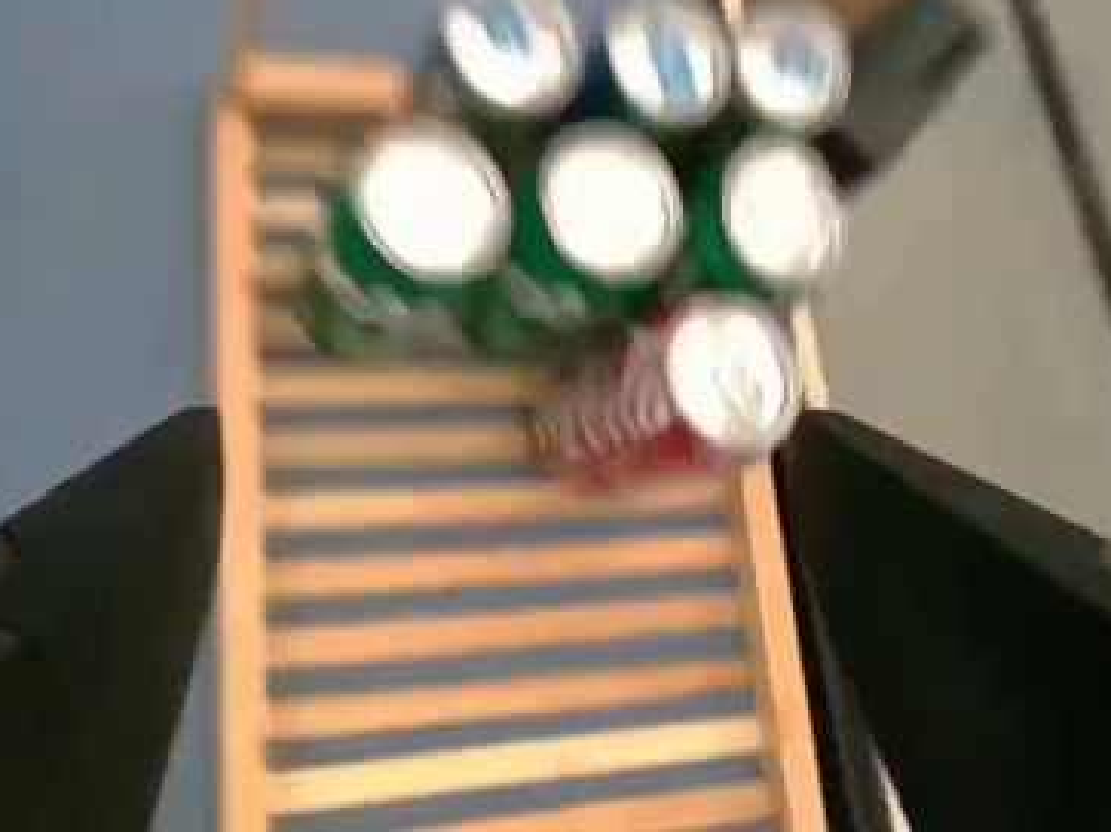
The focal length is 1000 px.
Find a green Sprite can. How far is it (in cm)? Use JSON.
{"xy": [601, 209], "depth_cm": 34.7}
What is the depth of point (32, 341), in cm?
41.0
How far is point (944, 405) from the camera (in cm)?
149.4
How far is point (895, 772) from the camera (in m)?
0.087
